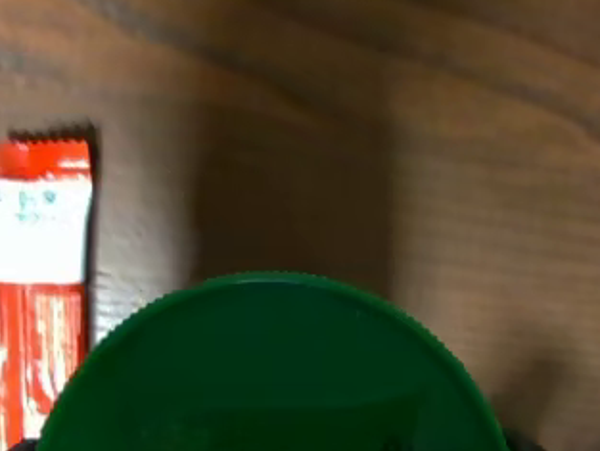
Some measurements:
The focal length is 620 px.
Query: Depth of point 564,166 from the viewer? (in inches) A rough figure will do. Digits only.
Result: 7
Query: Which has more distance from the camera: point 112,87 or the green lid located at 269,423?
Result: point 112,87
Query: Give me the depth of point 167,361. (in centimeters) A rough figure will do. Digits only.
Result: 8
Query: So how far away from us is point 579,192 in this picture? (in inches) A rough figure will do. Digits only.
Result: 7
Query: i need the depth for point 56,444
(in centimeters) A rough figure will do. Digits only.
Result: 7
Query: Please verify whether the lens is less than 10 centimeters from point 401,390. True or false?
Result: true
